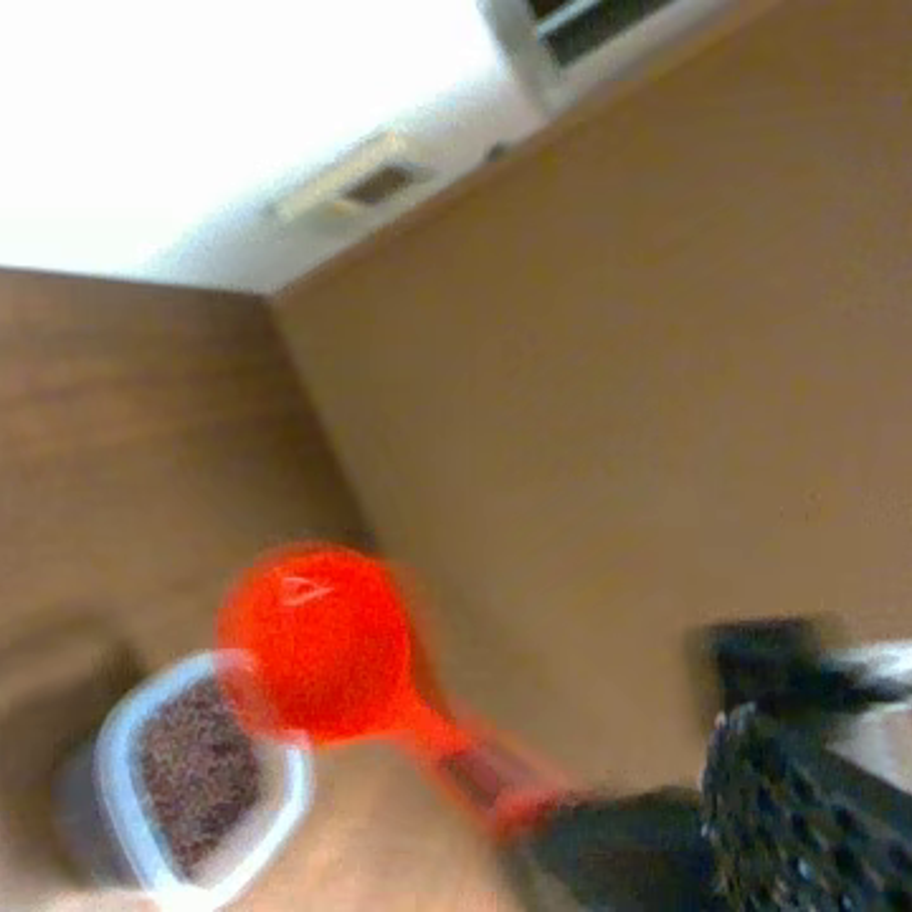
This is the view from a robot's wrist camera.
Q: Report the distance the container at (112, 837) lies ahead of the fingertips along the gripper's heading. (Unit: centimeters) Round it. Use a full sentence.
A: The along-axis distance from the fingertips to the container at (112, 837) works out to 22 cm.
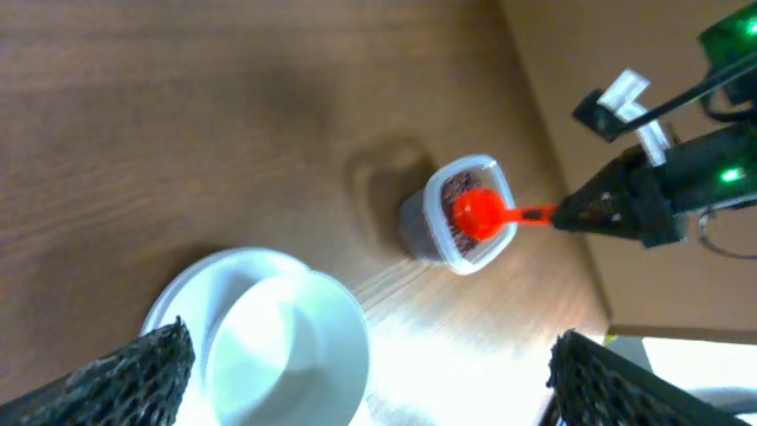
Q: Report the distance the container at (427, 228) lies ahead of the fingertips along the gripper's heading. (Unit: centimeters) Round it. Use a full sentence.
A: The along-axis distance from the fingertips to the container at (427, 228) works out to 30 cm.
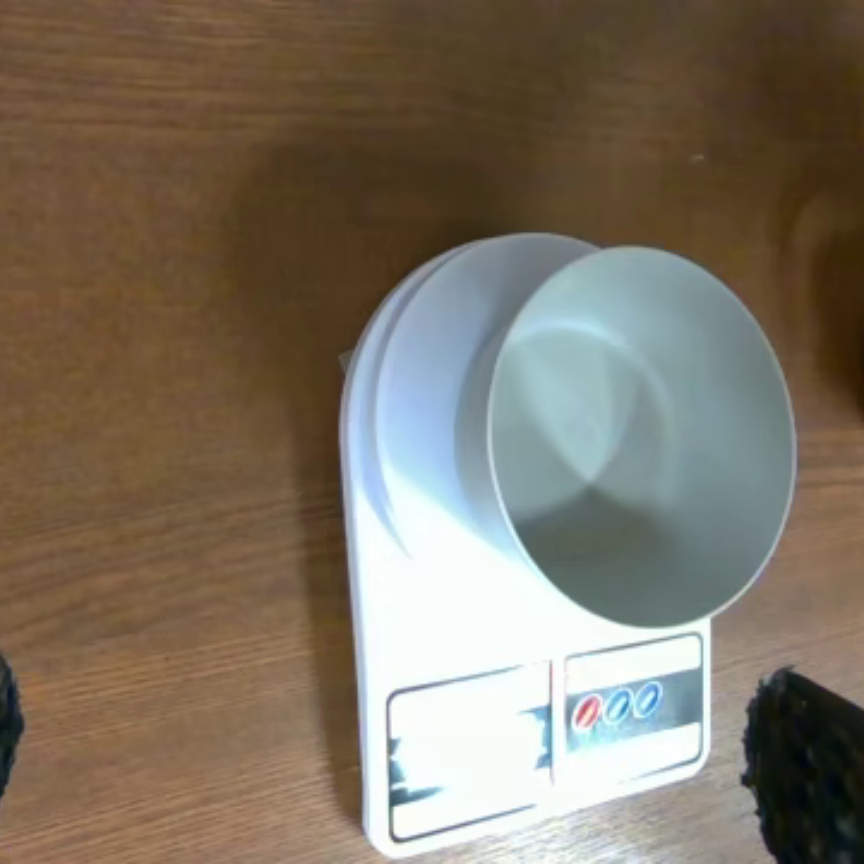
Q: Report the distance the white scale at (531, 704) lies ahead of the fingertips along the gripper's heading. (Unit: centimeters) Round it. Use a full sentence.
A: The along-axis distance from the fingertips to the white scale at (531, 704) works out to 15 cm.
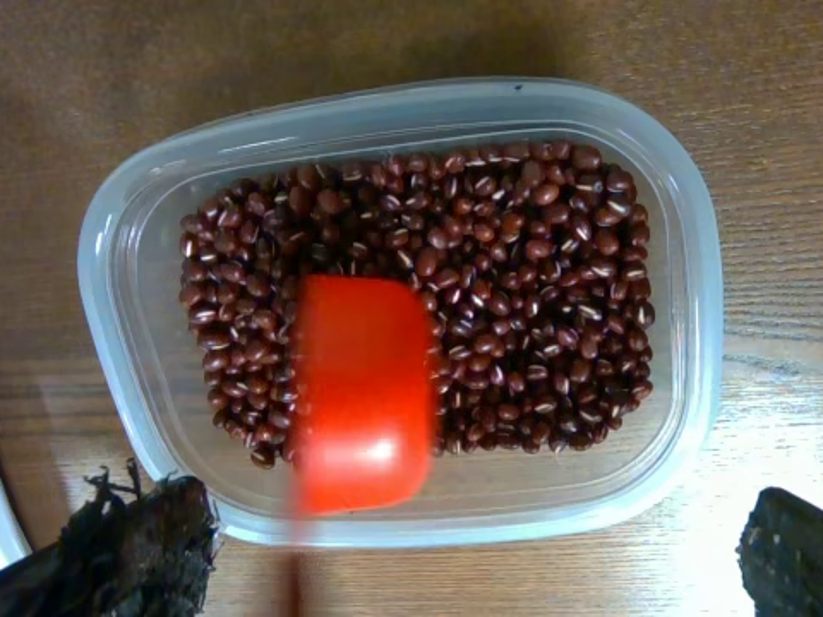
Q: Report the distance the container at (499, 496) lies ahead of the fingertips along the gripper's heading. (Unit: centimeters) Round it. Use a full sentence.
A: The along-axis distance from the fingertips to the container at (499, 496) works out to 5 cm.
